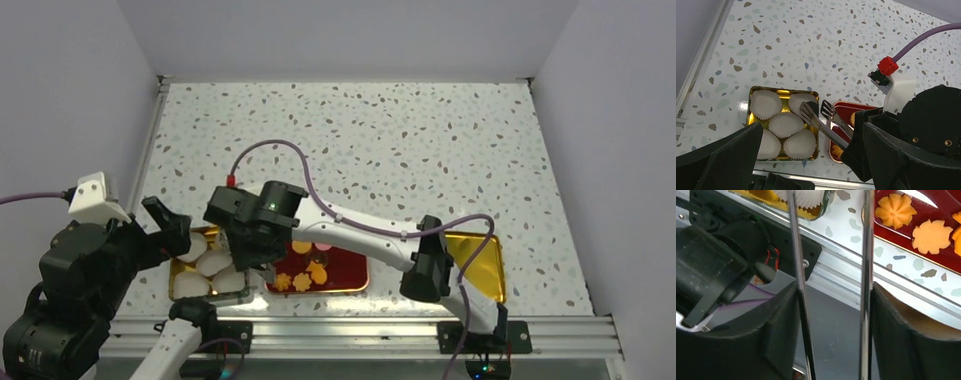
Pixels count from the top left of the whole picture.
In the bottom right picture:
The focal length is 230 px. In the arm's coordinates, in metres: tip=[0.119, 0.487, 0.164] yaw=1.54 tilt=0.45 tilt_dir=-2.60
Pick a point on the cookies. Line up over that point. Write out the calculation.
Cookies: at (936, 227)
Going straight down, the gripper lands at: (866, 219)
Gap right in the picture: about 0.078 m
Gap up in the picture: about -0.001 m
Picture right, in the arm's axes = (cos(yaw), sin(yaw)) = (cos(1.54), sin(1.54)) = (0.031, 1.000)
Picture up, in the arm's axes = (-sin(yaw), cos(yaw)) = (-1.000, 0.031)
Move = gap right * picture right + gap up * picture up = 0.078 * (0.031, 1.000) + (-0.001) * (-1.000, 0.031) = (0.003, 0.078) m
Target = tip + move = (0.119, 0.487) + (0.003, 0.078) = (0.122, 0.565) m
Distance to move = sqrt(0.003^2 + 0.078^2) = 0.078 m
Lined up before the move (within 0.02 m)? 0.078 >= 0.02, so no
